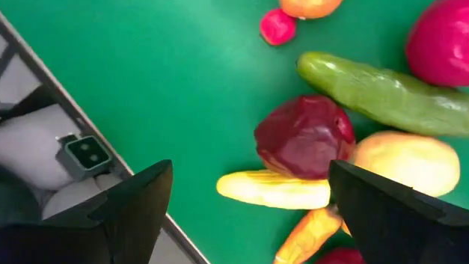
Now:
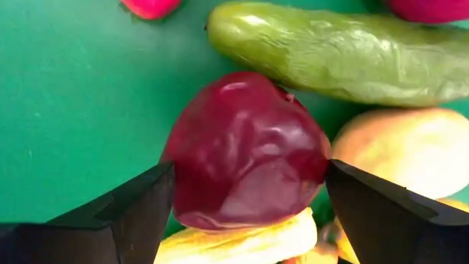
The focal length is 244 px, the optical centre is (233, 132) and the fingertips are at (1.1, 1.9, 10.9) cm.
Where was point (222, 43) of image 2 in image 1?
[303, 71]
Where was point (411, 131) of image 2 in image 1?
[407, 144]
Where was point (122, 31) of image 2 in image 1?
[256, 47]
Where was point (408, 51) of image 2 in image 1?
[412, 96]
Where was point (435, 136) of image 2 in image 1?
[423, 152]
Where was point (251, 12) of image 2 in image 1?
[322, 58]
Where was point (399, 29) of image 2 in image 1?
[411, 83]
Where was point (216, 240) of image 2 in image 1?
[265, 179]
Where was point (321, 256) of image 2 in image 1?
[328, 217]
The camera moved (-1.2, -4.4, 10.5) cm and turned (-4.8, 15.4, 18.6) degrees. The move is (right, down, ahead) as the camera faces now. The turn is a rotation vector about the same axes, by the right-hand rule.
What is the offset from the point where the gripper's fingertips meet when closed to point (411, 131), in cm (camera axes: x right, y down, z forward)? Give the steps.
Same point in image 1: (407, 144)
Lens distortion: small
With the camera's turn undone = (407, 144) rotated by (4.8, -15.4, -18.6) degrees = (317, 84)
Parallax in x = 317 - 411 = -94 px
Pixels from centre = 317 - 233 = 84 px
Depth = (focal length * move right - pixels from centre * move ahead) / parallax = (244 * (-1.2) - 84 * 10.5) / (-94) = (-292.8 - 882) / (-94) = -1174.8 / (-94) = 12.5 cm
Right of the camera = (x - centre x) * depth / focal length = (411 - 233) * 12.5 / 244 = 9.1 cm
Down from the camera = (y - centre y) * depth / focal length = (131 - 132) * 12.5 / 244 = -0.1 cm
From the fingertips = (right, down, depth) - fingertips = (9.1, -0.1, 12.5) - (1.1, 1.9, 10.9) = (8.0, -2.0, 1.6) cm
Is that point where the fingertips would close? no
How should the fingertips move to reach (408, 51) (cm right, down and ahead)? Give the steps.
Same point in image 1: (412, 96)
Lens distortion: small
With the camera's turn undone = (412, 96) rotated by (4.8, -15.4, -18.6) degrees = (309, 42)
Parallax in x = 309 - 408 = -99 px
Pixels from centre = 309 - 233 = 76 px
Depth = (focal length * move right - pixels from centre * move ahead) / parallax = (244 * (-1.2) - 76 * 10.5) / (-99) = (-292.8 - 798) / (-99) = -1090.8 / (-99) = 11.0 cm
Right of the camera ~ 8.1 cm
Down from the camera ~ -3.7 cm
From the fingertips = (right, down, depth) - fingertips = (8.1, -3.7, 11.0) - (1.1, 1.9, 10.9) = (7.0, -5.6, 0.1) cm
Is that point where the fingertips would close? no
